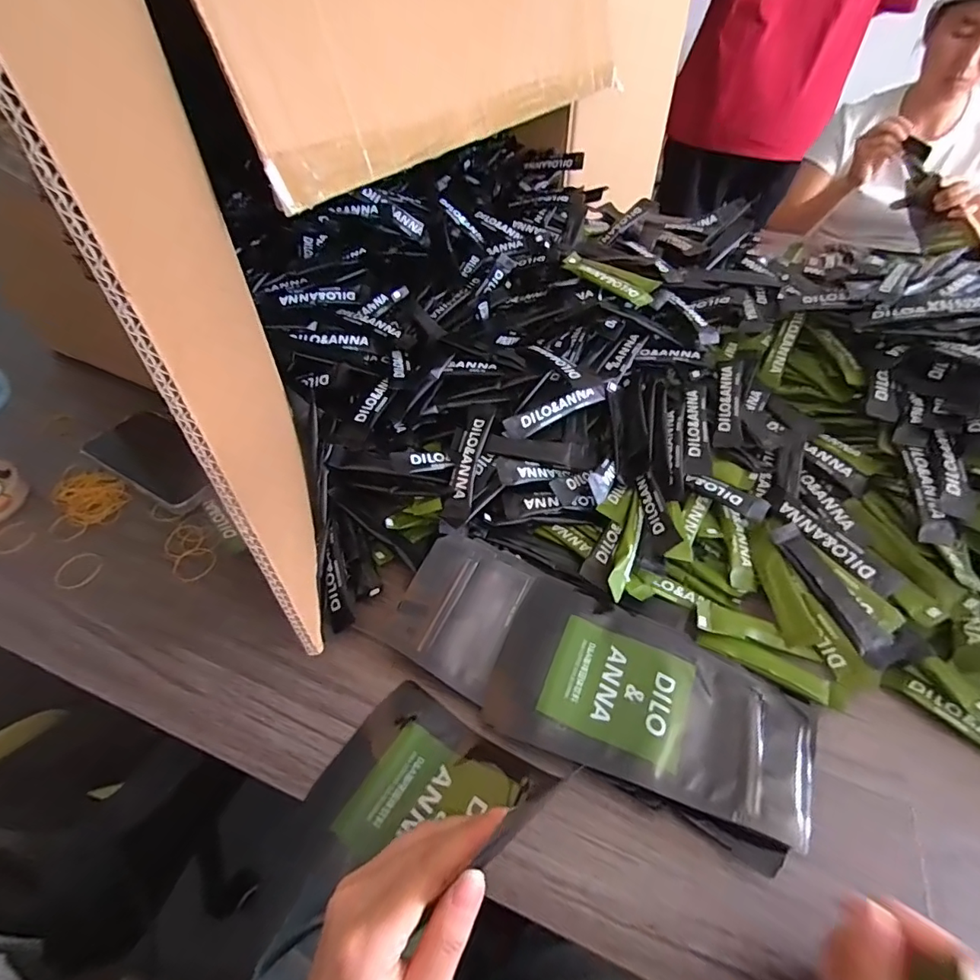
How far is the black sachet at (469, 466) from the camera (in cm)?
44.9
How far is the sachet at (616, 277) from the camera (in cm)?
56.0
